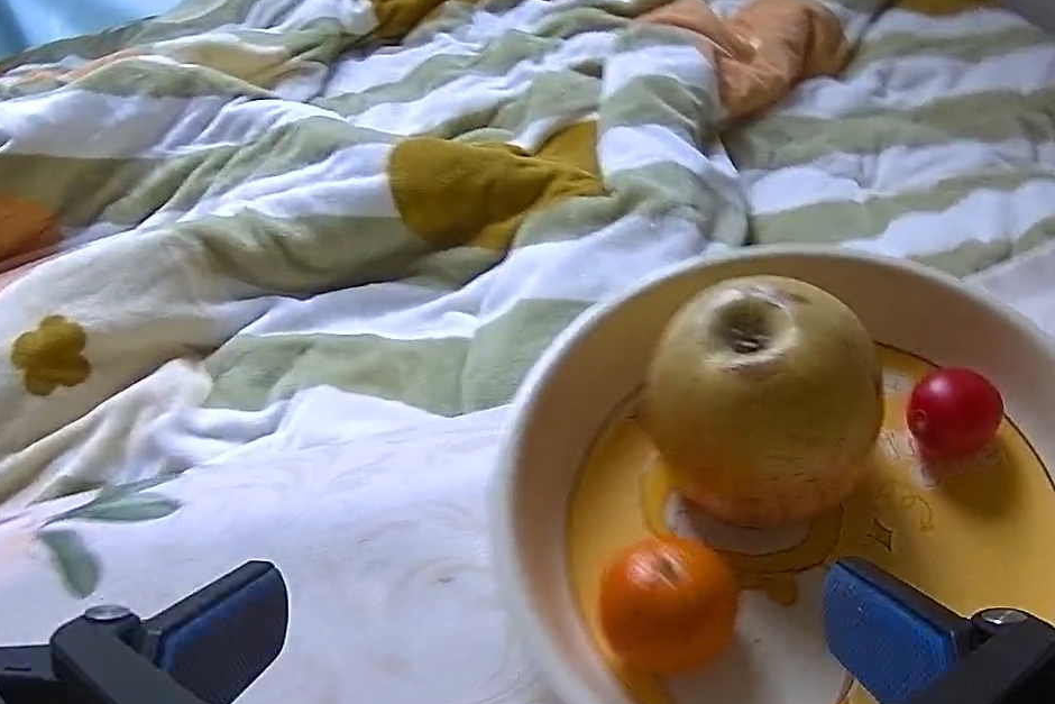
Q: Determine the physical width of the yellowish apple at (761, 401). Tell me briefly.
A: 2.6 in, roughly.
